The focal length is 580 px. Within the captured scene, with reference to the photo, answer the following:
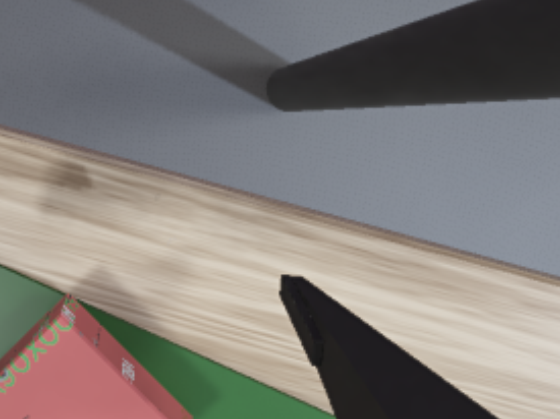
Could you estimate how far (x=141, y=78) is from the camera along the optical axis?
1.075 meters

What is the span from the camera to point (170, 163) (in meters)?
1.115

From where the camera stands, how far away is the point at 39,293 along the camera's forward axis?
18.5 centimetres

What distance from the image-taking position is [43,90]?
1.030 metres

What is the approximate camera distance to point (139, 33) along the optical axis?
1.061 m

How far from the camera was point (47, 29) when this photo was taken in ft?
3.328

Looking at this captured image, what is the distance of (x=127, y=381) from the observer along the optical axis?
175 millimetres
